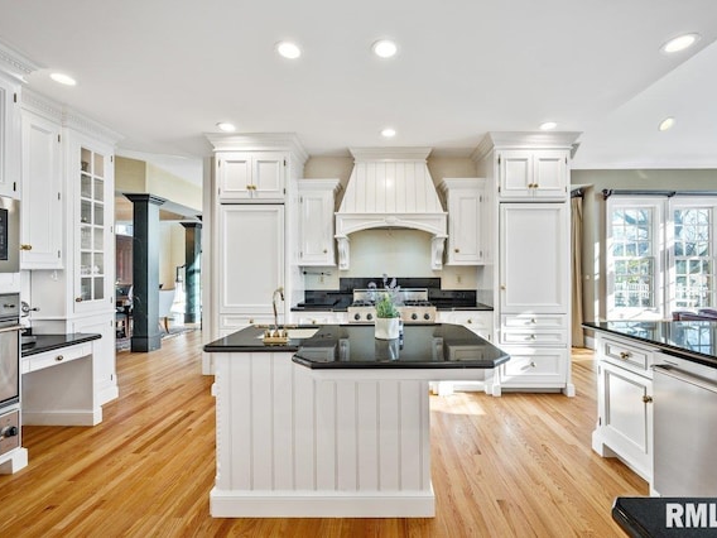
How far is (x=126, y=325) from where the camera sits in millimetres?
7180

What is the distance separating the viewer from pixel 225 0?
1.97m

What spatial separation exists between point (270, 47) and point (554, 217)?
10.4 feet

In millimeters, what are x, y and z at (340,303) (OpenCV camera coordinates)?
(-223, 430, 4516)

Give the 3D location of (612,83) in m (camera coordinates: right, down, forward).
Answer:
(1.99, -1.44, 2.81)

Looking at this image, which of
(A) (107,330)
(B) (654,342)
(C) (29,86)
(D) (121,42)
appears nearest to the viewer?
(B) (654,342)

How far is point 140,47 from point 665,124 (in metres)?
5.58

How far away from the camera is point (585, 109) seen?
3237 millimetres

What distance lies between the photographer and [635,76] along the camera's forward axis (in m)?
2.69

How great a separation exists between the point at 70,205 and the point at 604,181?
6903 mm

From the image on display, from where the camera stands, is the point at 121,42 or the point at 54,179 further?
the point at 54,179

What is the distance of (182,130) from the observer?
3848 millimetres

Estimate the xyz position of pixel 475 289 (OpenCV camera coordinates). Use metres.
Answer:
(1.50, 0.27, 4.64)

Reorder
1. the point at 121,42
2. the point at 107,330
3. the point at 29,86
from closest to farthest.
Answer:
the point at 121,42 < the point at 29,86 < the point at 107,330

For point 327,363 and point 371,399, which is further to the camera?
point 371,399

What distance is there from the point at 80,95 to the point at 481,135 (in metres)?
3.75

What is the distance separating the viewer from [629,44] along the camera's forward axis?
7.59 feet

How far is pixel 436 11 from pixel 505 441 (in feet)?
9.78

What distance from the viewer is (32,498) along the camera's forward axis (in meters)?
2.20

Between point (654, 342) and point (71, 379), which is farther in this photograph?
point (71, 379)

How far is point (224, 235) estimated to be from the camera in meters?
3.99

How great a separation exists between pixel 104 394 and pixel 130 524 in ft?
7.05

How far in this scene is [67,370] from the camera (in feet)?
10.7
